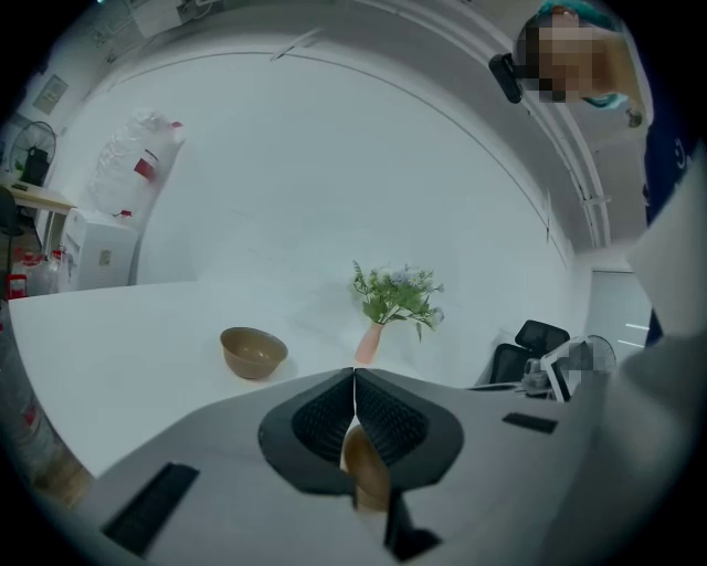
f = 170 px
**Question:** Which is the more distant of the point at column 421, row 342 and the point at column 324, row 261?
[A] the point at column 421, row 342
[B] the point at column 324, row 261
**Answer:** A

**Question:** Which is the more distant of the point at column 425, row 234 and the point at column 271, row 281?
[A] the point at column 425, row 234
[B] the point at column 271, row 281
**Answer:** A

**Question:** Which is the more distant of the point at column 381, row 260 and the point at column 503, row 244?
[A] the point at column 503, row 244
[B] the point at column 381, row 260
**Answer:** A

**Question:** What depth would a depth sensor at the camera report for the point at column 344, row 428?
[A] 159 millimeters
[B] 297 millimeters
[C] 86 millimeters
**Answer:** C

